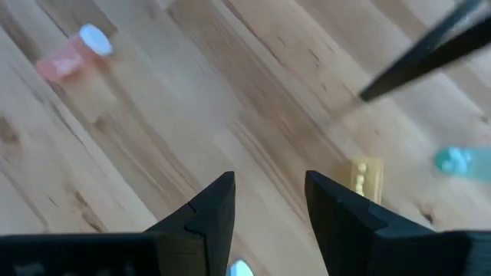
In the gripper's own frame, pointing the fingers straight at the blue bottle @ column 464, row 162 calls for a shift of 16 cm to the right and 3 cm down.
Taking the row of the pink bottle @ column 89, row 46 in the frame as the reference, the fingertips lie below it.
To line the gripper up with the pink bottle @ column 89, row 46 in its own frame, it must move 6 cm up.
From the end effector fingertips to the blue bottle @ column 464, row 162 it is 18 cm.
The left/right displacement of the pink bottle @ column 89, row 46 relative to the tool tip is 15 cm to the left.
